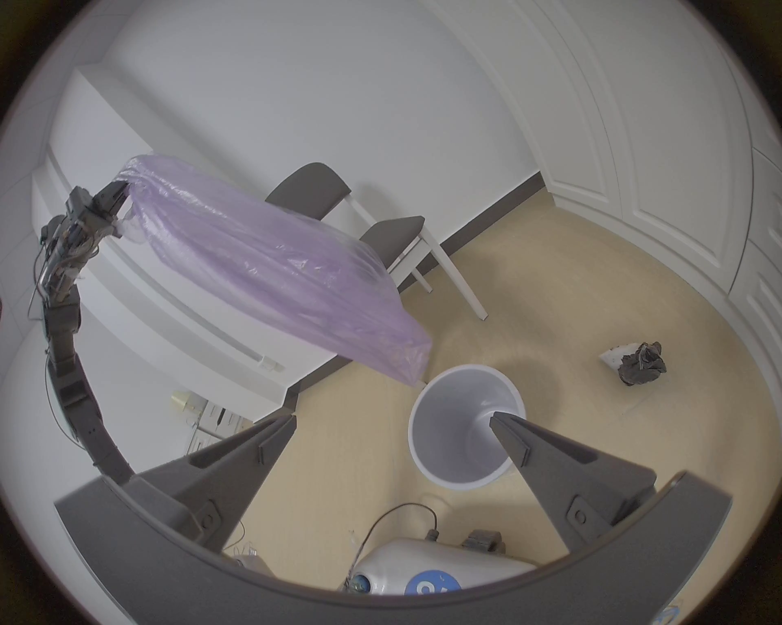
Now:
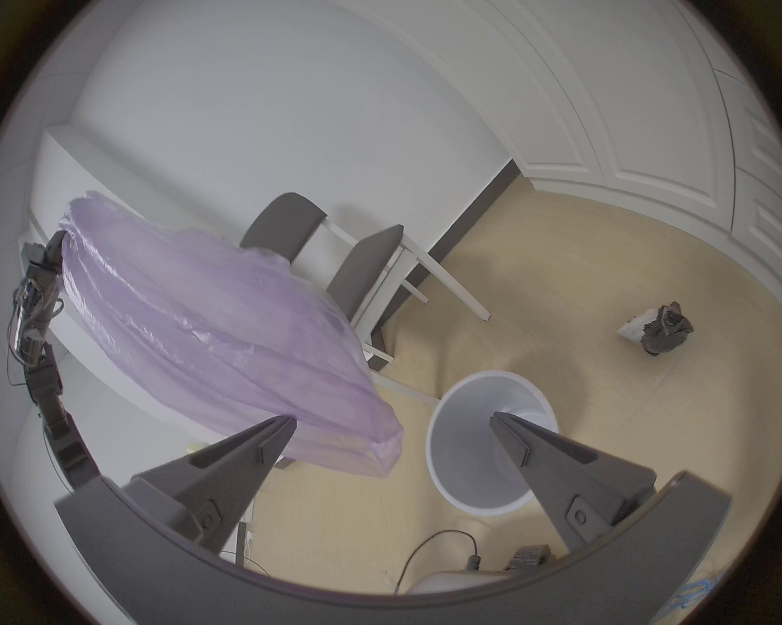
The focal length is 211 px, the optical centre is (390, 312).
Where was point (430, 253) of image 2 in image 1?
[442, 245]
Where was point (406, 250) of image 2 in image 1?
[423, 240]
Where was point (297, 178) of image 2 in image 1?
[327, 150]
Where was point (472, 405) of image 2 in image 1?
[456, 392]
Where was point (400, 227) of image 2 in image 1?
[421, 219]
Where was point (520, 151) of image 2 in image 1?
[549, 167]
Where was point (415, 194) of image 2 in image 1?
[439, 186]
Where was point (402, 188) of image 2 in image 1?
[427, 178]
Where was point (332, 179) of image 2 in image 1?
[361, 156]
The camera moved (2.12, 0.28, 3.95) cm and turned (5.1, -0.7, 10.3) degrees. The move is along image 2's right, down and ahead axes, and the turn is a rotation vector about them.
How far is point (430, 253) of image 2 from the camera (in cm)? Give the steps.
In image 1: (442, 245)
Lens distortion: small
Corrected for the turn = (442, 245) rotated by (-5.1, 0.7, -10.3) degrees = (432, 257)
Disparity in y = 257 - 253 = 4 px, too small to triangulate
Estimated depth: about 105.9 cm
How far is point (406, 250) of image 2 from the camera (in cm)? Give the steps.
In image 1: (423, 240)
Lens distortion: small
Corrected for the turn = (423, 240) rotated by (-5.1, 0.7, -10.3) degrees = (413, 255)
Disparity in x = 413 - 406 = 7 px, too small to triangulate
Estimated depth: about 51.2 cm
